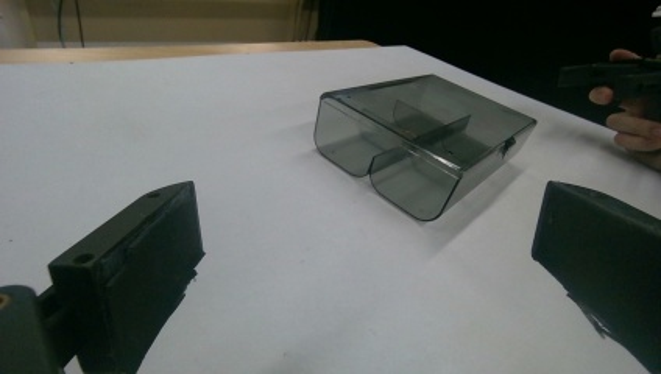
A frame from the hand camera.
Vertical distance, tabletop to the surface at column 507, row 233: 0 inches
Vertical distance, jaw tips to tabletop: 3 inches
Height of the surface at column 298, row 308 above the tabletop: 0 inches
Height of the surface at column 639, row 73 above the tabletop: 4 inches
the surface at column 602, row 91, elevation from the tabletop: 3 inches
